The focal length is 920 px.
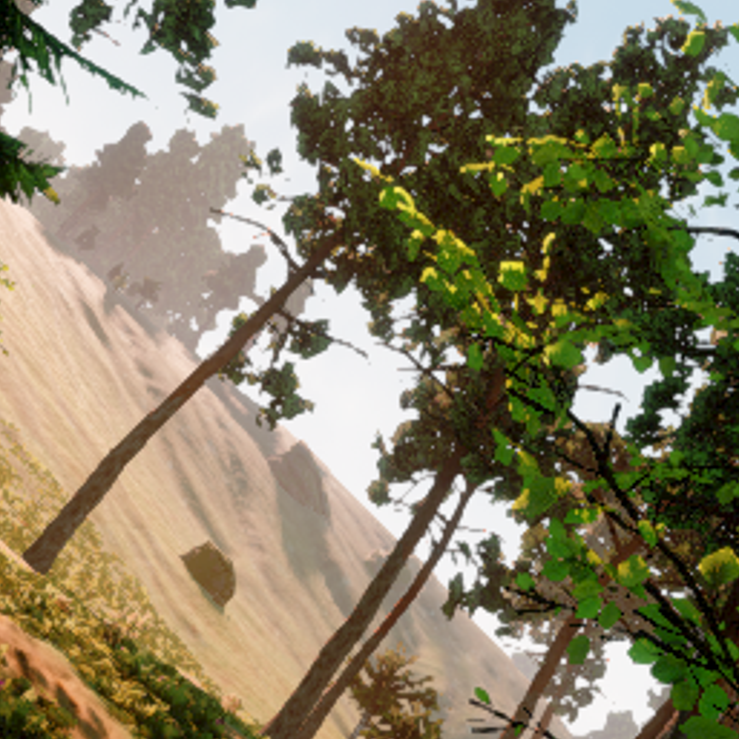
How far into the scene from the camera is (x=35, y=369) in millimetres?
52335

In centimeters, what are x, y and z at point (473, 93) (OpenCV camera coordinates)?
(296, -794, 3020)

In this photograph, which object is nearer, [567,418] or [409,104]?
[567,418]

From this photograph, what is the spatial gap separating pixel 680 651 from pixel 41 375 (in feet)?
169

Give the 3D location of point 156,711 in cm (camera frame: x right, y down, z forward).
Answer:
(-281, 452, 1133)

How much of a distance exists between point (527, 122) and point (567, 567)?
2444 cm

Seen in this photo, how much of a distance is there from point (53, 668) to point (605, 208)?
7847mm

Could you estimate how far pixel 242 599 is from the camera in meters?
73.9

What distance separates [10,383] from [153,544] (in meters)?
12.1

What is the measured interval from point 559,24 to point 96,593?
23585 millimetres

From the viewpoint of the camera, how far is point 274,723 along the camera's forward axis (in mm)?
27858

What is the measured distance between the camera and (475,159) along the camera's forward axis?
2838 cm

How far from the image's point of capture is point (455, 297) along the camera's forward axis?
19.2 feet

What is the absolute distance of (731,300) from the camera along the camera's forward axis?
22.5 m

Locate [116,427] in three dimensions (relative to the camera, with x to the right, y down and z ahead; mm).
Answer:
(-22107, 5369, 78676)

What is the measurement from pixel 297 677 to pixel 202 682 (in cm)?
3667

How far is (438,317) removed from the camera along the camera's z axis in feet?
95.8

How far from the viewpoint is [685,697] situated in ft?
18.4

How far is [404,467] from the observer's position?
120 ft
